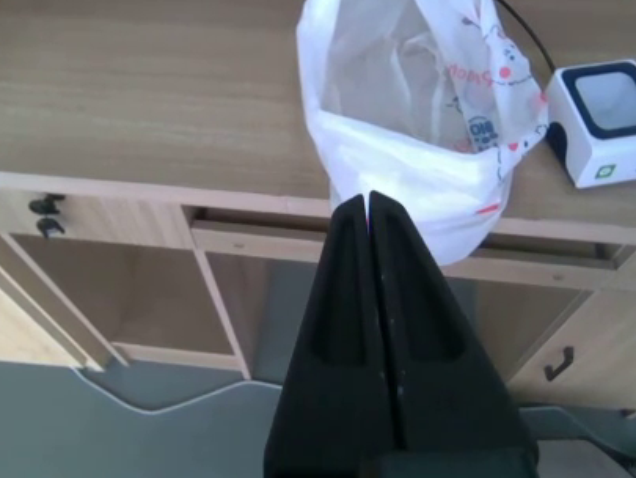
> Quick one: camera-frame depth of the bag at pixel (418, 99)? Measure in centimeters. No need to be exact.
I'd say 52 cm.
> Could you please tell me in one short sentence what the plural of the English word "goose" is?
The plural of "goose" is "geese".
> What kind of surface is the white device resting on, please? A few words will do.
A light wooden counter
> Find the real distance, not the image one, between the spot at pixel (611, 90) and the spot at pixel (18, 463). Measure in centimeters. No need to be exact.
Estimated: 108 cm.
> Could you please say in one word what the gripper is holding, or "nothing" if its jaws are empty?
Nothing
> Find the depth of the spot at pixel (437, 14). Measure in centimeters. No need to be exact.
Looks like 53 cm.
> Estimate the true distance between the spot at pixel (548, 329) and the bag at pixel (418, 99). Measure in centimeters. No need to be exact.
Roughly 38 cm in a straight line.
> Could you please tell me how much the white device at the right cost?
I'm sorry, but I can't tell its price from the photo.
